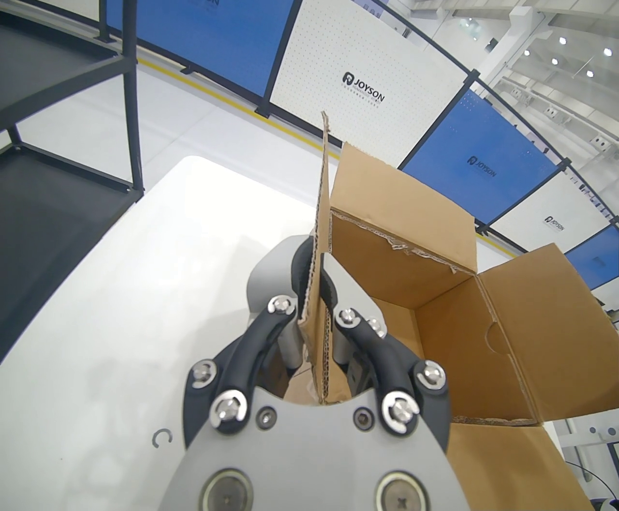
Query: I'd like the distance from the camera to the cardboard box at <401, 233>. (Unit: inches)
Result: roughly 13.0in
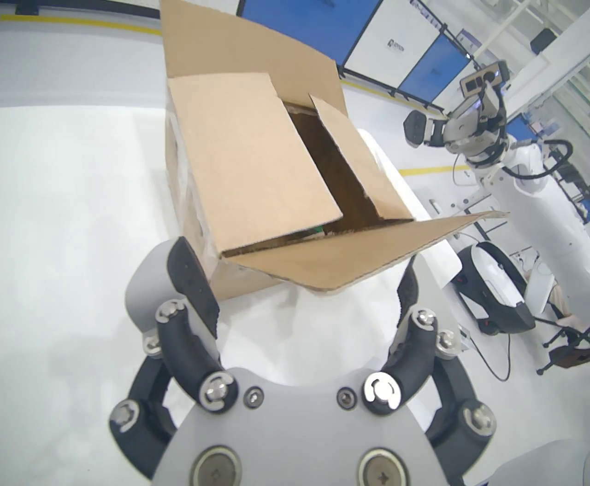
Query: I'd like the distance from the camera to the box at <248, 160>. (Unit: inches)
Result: roughly 8.8in
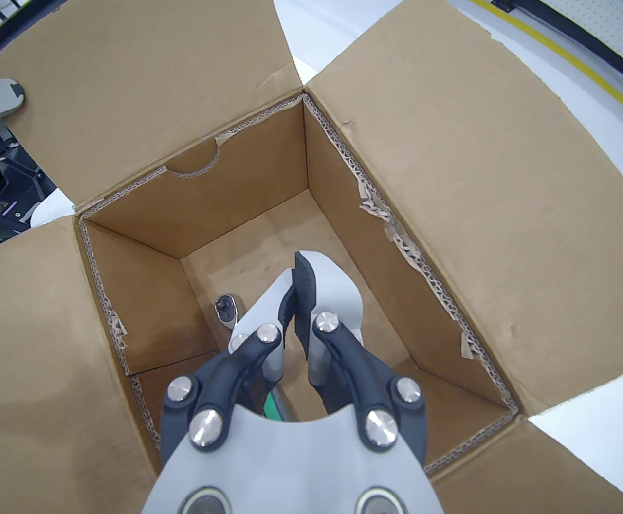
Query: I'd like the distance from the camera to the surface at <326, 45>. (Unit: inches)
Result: roughly 51.3in
